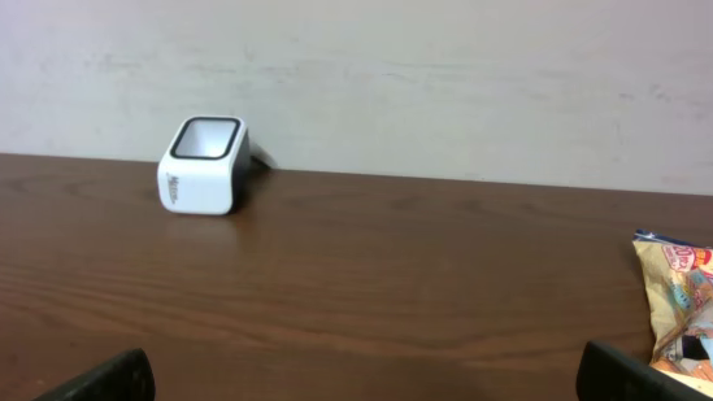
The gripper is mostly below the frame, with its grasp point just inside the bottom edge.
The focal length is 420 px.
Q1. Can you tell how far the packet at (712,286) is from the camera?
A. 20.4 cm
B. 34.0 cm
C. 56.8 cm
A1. B

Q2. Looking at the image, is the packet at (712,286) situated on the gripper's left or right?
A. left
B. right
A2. B

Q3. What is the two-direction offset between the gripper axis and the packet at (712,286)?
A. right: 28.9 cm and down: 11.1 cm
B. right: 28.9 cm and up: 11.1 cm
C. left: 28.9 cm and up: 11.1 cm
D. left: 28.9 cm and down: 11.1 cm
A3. A

